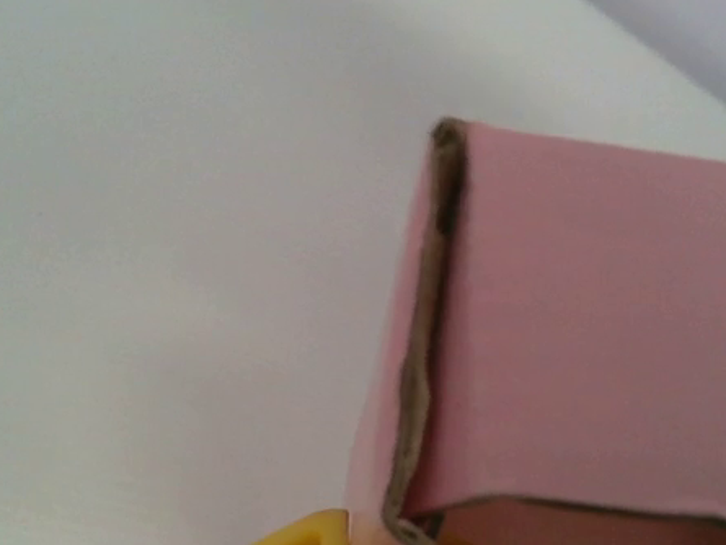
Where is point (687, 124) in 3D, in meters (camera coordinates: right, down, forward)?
(0.225, -0.102, 0.448)

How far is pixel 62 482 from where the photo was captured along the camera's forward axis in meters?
0.222

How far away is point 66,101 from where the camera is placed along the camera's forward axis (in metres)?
0.260

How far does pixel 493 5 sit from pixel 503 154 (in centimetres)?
35.5

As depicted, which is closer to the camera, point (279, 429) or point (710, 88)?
point (279, 429)

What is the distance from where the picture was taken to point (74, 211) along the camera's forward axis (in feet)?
0.820

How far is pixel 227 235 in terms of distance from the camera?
0.903ft

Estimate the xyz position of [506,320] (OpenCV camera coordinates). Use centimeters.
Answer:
(1.4, 0.5, 6.2)

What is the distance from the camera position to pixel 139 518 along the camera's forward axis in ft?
0.751

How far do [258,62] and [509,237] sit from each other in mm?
264

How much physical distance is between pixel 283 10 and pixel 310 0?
18mm

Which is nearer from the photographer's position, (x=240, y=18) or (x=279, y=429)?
(x=279, y=429)

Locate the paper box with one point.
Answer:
(630,301)

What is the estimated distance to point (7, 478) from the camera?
0.703ft

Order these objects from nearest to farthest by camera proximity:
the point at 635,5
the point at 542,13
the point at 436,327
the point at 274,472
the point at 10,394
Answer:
the point at 436,327, the point at 10,394, the point at 274,472, the point at 542,13, the point at 635,5

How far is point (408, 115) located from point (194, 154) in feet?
0.383

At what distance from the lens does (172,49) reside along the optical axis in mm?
287

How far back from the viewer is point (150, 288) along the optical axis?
25.5 cm
